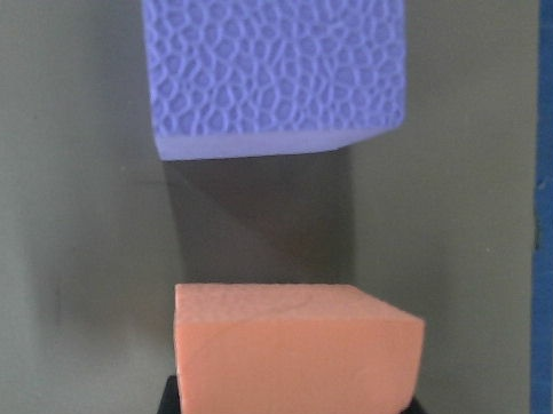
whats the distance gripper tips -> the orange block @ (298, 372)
About 3.7cm from the orange block @ (298, 372).
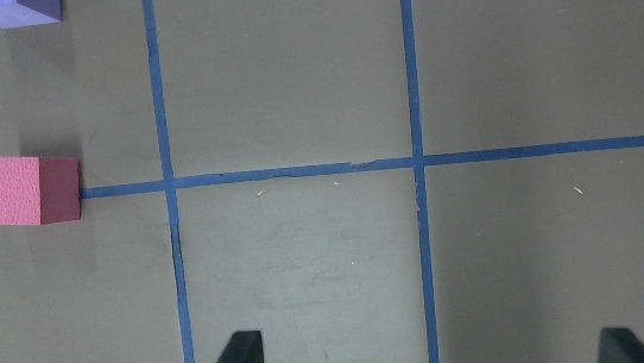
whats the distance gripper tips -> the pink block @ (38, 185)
About 44.9cm from the pink block @ (38, 185).
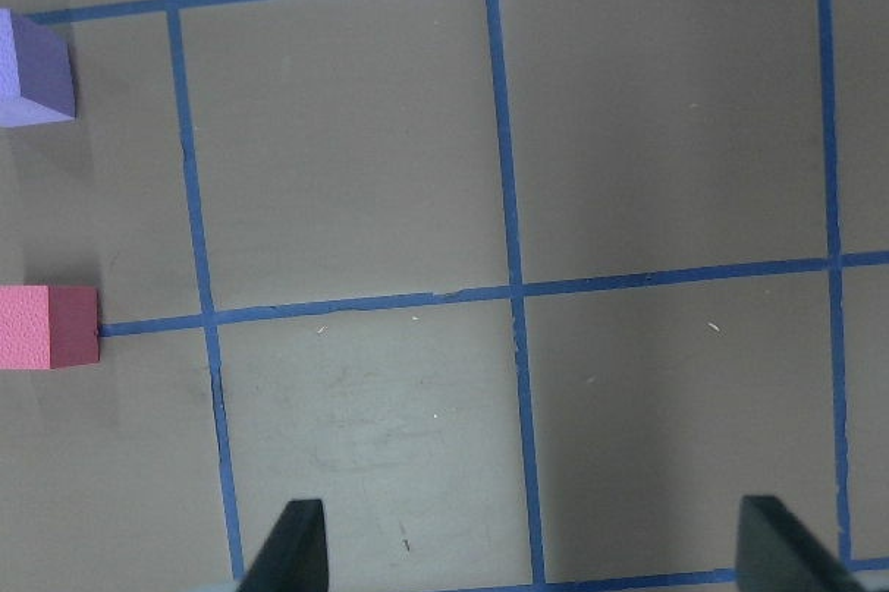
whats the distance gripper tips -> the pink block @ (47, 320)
About 44.9cm from the pink block @ (47, 320).
